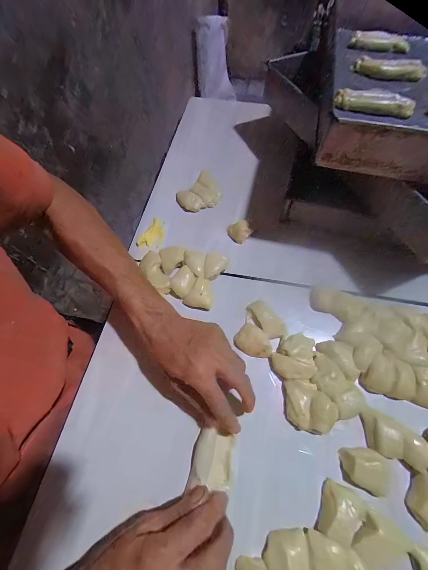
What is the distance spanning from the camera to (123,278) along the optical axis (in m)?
0.289

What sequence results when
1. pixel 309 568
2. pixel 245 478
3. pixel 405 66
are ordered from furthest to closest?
pixel 405 66 → pixel 245 478 → pixel 309 568

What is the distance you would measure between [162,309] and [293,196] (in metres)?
0.277

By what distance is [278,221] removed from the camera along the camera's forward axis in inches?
17.18

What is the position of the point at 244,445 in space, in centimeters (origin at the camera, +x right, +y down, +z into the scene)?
(4.5, 23.8, 35.7)

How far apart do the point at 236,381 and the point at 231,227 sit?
9.88 inches

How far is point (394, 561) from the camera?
8.98 inches

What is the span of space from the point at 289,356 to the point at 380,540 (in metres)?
0.186

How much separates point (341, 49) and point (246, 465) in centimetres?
74.8

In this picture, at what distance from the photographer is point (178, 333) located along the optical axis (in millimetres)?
277

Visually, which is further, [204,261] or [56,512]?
[204,261]

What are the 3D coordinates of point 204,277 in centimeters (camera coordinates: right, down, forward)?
(-1.5, -1.1, 36.8)

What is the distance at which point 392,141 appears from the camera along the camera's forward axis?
26.1 cm

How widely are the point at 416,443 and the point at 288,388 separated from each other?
0.147 meters

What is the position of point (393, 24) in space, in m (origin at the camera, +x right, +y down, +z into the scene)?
(0.337, -0.487, 0.451)

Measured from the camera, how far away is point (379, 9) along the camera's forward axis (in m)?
0.398

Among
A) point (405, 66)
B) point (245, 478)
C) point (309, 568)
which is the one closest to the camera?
point (309, 568)

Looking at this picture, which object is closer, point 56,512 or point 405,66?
point 56,512

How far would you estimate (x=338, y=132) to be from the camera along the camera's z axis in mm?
273

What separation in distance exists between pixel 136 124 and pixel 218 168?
171mm

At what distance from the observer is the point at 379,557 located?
227 mm

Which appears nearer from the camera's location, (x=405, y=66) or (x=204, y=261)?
(x=204, y=261)

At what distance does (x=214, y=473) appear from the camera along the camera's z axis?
0.857 feet
